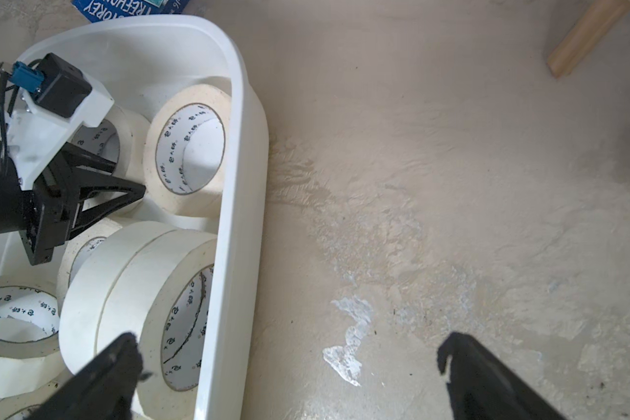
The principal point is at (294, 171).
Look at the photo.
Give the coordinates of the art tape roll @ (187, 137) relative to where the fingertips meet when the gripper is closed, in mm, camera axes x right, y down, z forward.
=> (-115, -81, 257)
